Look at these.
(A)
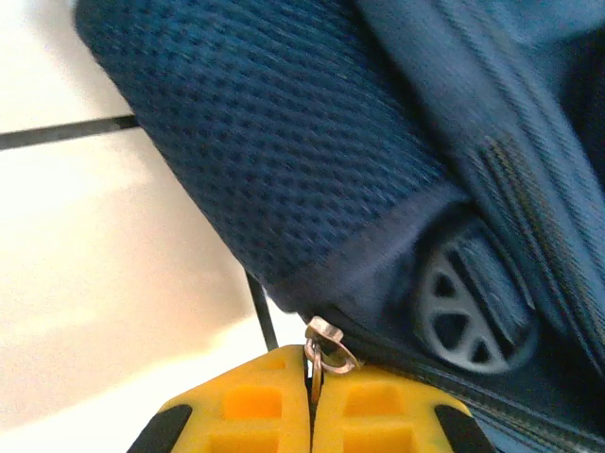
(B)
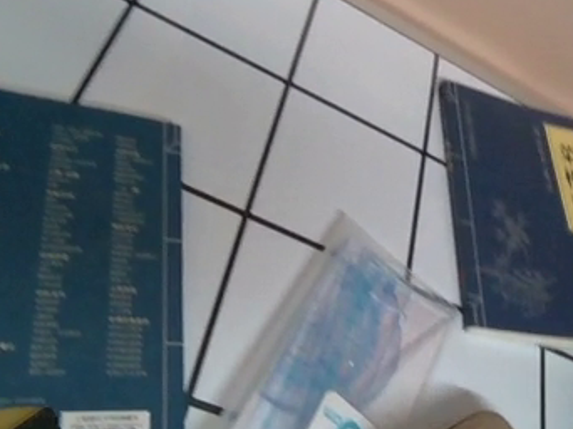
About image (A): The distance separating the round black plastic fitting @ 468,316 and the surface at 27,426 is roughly 107 millimetres.
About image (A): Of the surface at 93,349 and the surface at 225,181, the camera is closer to the surface at 225,181.
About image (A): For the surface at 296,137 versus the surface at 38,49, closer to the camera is the surface at 296,137.
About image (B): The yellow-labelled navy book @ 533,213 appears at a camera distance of 426 millimetres.
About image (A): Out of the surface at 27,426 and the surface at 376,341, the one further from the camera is the surface at 27,426.
